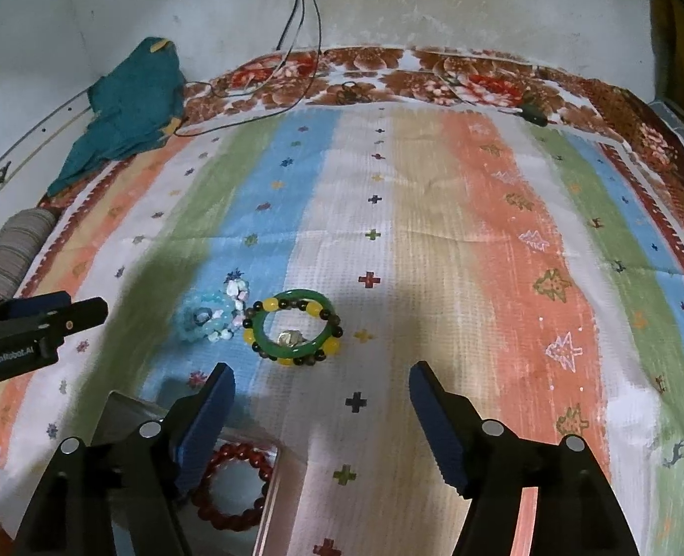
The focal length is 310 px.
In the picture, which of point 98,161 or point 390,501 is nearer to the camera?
point 390,501

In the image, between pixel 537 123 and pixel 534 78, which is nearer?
pixel 537 123

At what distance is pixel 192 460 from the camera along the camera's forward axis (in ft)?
0.208

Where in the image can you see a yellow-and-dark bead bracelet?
(298,334)

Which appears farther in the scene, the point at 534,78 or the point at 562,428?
the point at 534,78

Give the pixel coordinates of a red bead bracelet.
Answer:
[233,486]

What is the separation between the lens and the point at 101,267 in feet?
1.153

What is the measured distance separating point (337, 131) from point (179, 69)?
0.779 m

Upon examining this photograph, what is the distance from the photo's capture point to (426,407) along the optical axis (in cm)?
8.9

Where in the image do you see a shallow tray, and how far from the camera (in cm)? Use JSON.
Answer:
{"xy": [268, 515], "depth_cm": 11.6}

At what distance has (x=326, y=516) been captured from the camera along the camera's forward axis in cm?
15.9

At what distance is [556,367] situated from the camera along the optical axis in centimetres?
21.0

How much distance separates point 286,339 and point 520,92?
782 mm

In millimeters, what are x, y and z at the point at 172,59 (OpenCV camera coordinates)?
(-565, -764, 727)

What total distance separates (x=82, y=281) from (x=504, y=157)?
68.6 cm

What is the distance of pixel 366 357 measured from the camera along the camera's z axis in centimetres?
23.9

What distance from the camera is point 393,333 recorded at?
0.249m

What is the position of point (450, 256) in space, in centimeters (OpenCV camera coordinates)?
(10.9, -2.2, 29.2)

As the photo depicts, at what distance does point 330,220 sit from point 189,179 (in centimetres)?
29.5

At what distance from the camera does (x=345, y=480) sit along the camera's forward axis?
6.96 inches
